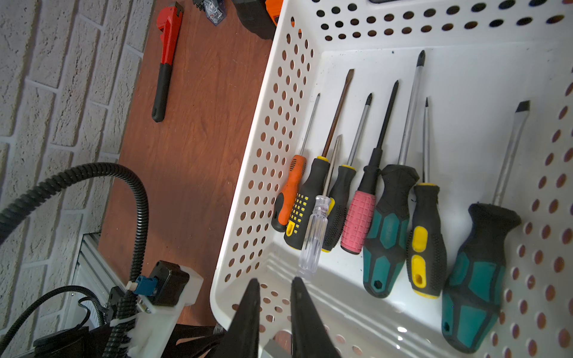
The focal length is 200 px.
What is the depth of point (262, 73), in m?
0.29
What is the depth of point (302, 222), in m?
0.20
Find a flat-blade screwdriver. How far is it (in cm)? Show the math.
Position in the image: (311, 189)
Edges: (290, 245), (353, 72)
Size in pixels = sqrt((353 - 290)^2 + (245 - 72)^2) = 184 px
Physical size: about 18.8 cm
Distance = focal length * physical size / size in pixels = 200 * 18.8 / 184 = 20.4 cm
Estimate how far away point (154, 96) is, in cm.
43.7
